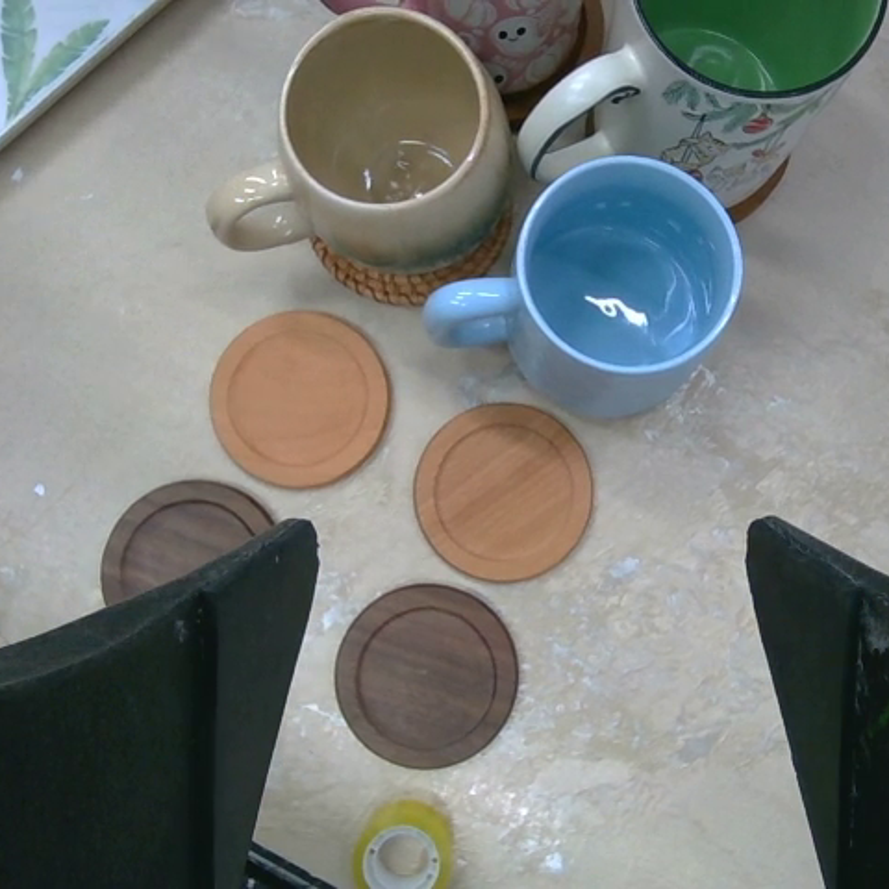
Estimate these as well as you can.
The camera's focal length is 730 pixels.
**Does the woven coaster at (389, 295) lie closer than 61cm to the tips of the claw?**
Yes.

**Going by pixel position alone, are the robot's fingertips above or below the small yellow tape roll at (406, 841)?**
The robot's fingertips appear above the small yellow tape roll at (406, 841) in the picture.

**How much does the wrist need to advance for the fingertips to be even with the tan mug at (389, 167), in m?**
The tan mug at (389, 167): 0.265m.

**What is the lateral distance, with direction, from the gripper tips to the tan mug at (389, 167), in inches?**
Probably 2.9in to the left.

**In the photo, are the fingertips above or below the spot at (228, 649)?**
The fingertips appear above the spot at (228, 649) in the photo.

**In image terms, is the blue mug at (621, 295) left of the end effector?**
No.

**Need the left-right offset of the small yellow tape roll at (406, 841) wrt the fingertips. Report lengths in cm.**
6.2cm to the left, roughly.

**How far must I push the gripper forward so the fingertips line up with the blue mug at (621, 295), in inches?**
8.5in more.

